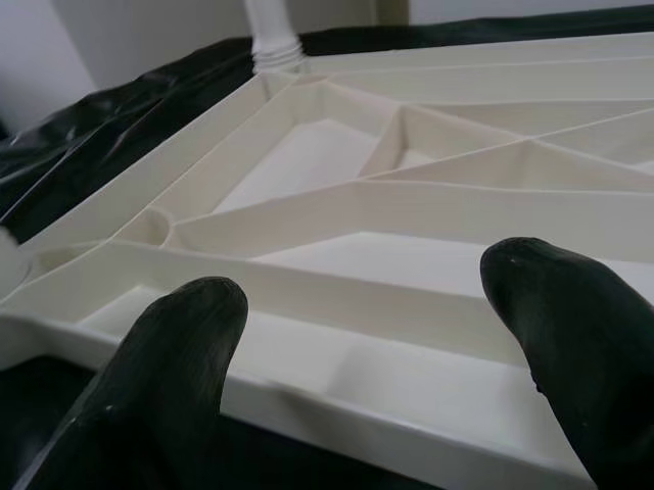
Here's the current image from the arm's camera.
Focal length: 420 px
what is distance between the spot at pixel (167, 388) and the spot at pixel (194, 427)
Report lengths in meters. They're about 0.010 meters apart.
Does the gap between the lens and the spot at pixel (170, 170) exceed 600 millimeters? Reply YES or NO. NO.
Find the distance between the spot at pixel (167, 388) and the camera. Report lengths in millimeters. It's 63 millimeters away.
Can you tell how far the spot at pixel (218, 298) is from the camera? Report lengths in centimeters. Depth: 8.8 centimeters.
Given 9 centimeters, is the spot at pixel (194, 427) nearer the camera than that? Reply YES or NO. YES.
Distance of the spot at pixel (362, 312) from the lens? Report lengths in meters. The depth is 0.156 meters.
